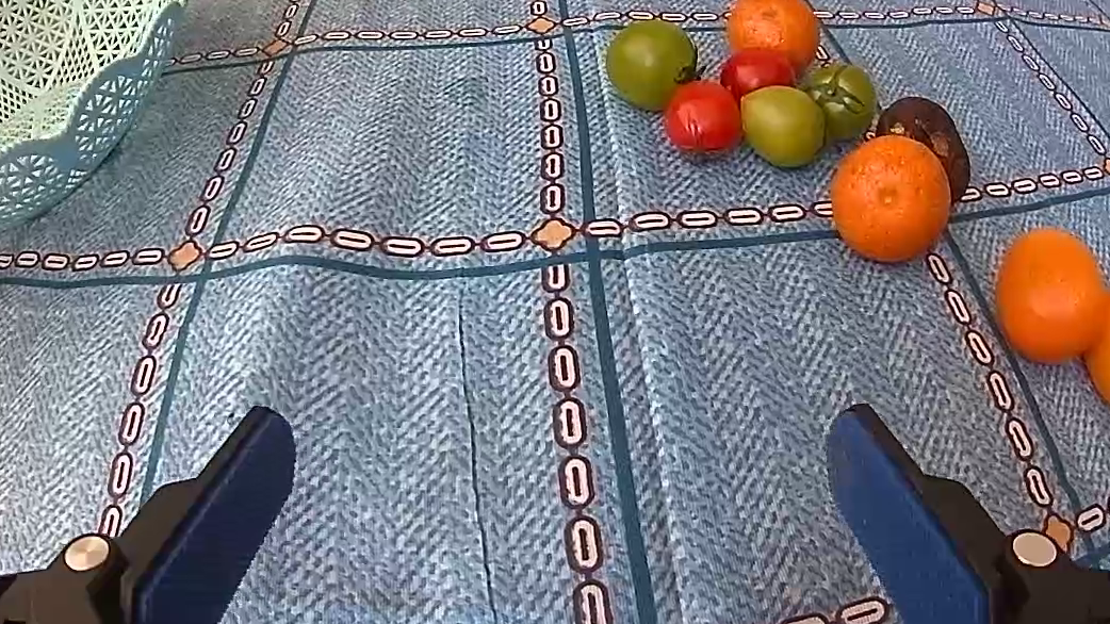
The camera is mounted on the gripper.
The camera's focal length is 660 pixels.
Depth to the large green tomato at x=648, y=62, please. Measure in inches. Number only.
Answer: 9.1
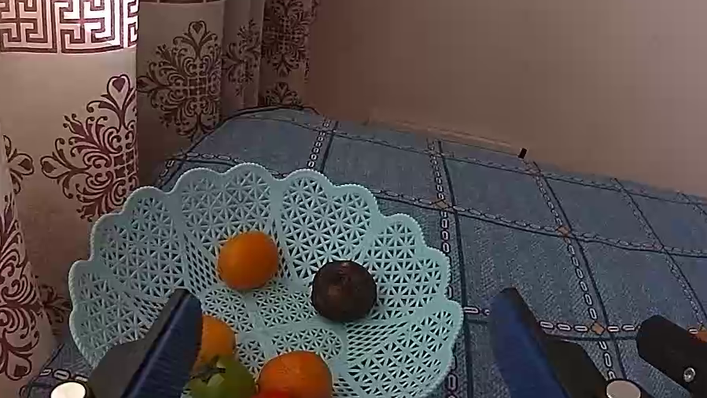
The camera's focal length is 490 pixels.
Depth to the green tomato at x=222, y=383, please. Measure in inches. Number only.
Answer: 8.2
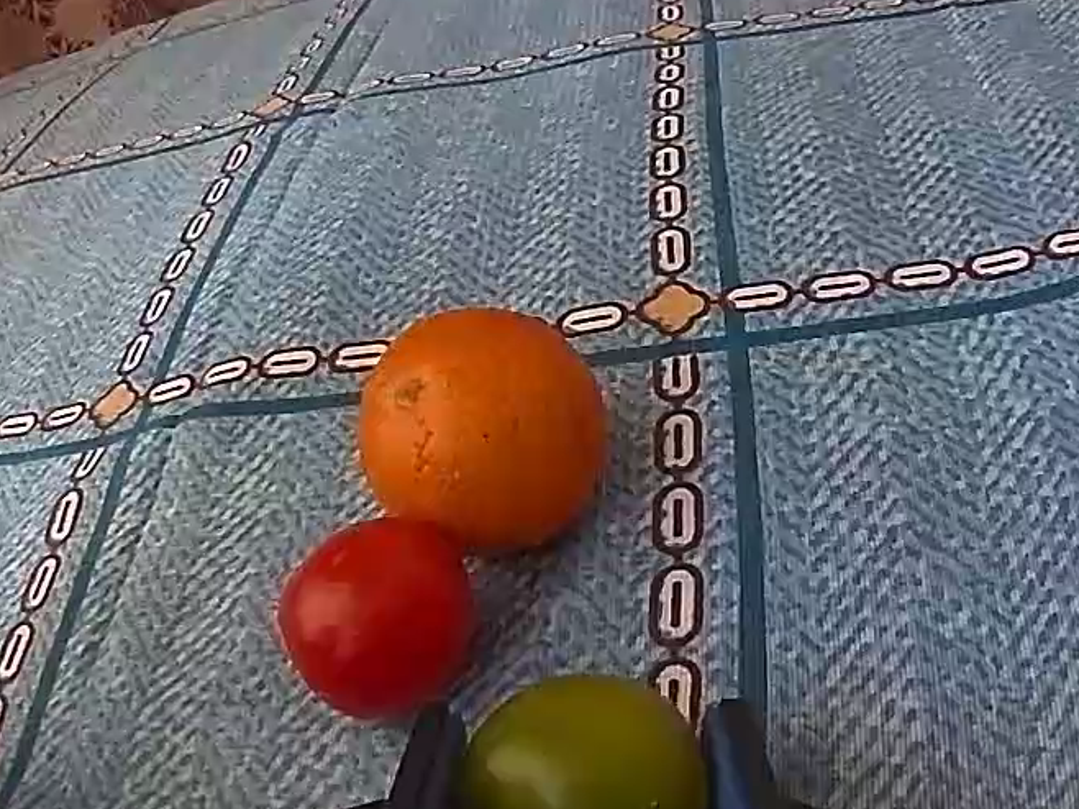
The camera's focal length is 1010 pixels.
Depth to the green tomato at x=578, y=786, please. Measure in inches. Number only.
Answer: 4.2
